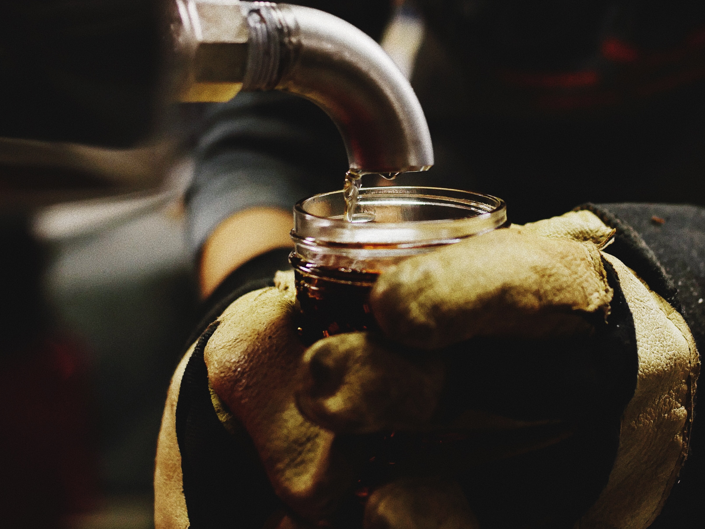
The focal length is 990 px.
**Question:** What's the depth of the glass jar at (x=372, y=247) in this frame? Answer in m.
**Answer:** 0.333 m

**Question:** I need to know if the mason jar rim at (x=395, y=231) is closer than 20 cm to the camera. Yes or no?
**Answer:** no

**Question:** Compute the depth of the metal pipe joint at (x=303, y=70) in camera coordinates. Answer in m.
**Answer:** 0.341 m

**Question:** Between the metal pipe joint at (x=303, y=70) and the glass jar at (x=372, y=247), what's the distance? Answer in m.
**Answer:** 0.065 m

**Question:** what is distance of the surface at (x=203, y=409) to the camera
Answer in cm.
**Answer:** 34.4 cm

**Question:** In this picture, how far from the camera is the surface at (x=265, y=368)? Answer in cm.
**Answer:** 33.4 cm

